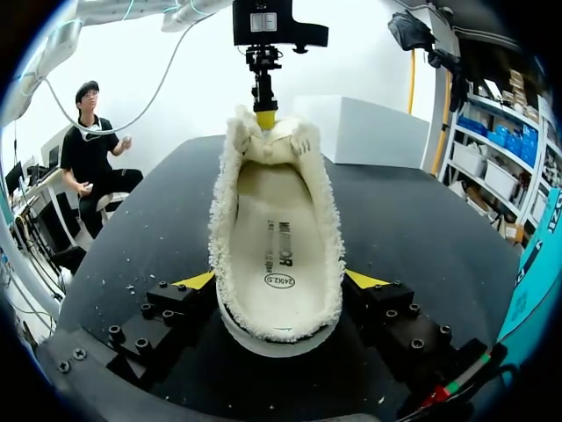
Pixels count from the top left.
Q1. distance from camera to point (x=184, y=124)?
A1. 48.9 inches.

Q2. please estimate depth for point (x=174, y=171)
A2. 12.3 inches.

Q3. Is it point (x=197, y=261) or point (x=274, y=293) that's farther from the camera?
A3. Point (x=197, y=261).

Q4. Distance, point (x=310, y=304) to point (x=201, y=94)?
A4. 60.5 inches.

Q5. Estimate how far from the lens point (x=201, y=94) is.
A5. 44.7 inches.

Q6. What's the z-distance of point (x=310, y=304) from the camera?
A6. 3.4 inches.

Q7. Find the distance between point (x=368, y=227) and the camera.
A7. 7.5 inches.

